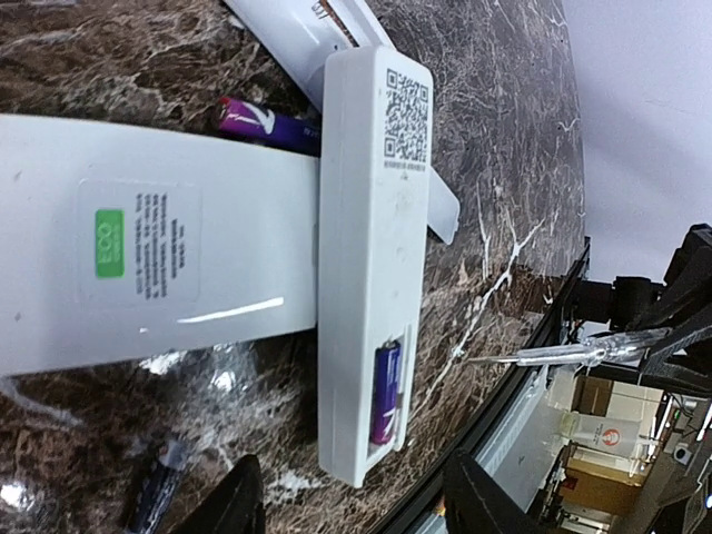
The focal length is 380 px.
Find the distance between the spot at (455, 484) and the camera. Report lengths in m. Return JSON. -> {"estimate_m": 0.074}
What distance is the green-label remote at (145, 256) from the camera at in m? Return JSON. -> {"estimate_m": 0.078}
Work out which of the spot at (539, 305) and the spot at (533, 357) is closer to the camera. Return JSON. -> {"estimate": "spot at (533, 357)"}
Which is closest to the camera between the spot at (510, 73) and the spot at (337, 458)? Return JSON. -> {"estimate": "spot at (337, 458)"}
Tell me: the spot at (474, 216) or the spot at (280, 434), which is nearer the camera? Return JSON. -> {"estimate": "spot at (280, 434)"}
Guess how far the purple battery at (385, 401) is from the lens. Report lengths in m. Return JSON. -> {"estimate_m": 0.126}
